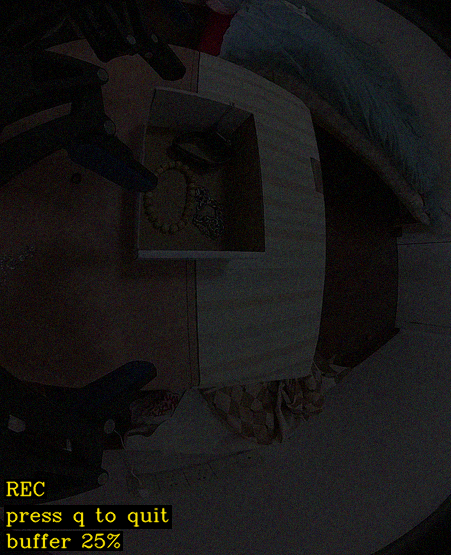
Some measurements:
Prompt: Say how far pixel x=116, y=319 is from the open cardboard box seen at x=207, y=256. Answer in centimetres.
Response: 12.4 centimetres

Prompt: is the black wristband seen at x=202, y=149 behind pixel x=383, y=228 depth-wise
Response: no

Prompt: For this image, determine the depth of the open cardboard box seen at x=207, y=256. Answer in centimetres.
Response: 17.7 centimetres

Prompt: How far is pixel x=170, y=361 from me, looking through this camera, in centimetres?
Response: 23.6 centimetres

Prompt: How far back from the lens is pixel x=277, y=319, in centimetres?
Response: 30.2 centimetres

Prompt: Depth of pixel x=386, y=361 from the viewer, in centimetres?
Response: 105.6 centimetres

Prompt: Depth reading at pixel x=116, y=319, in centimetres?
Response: 21.0 centimetres

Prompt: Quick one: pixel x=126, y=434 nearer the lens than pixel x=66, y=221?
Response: no

